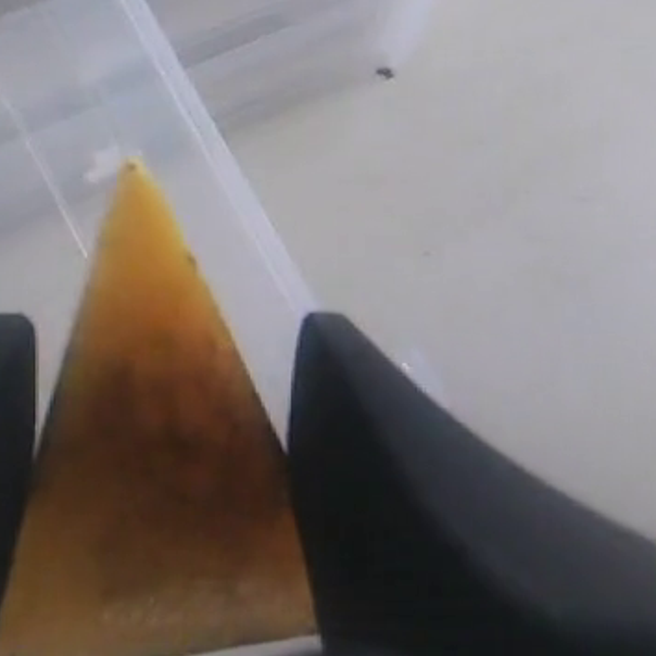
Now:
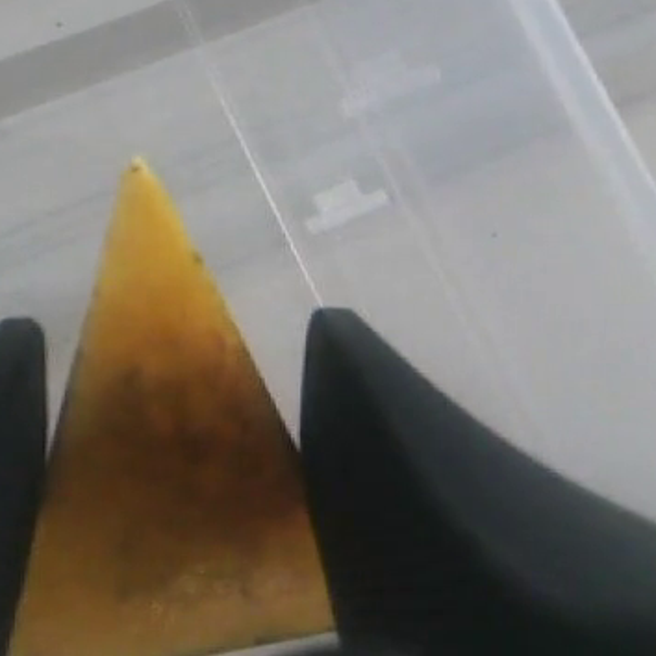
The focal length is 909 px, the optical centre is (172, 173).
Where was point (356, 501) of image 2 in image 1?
on the gripper
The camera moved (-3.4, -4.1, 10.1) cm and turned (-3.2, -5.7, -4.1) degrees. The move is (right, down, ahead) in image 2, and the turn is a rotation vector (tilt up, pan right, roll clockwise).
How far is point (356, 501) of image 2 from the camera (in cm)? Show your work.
Match in image 1: it moves with the camera, so can't triangulate
Depth by eye ≈ 9.8 cm
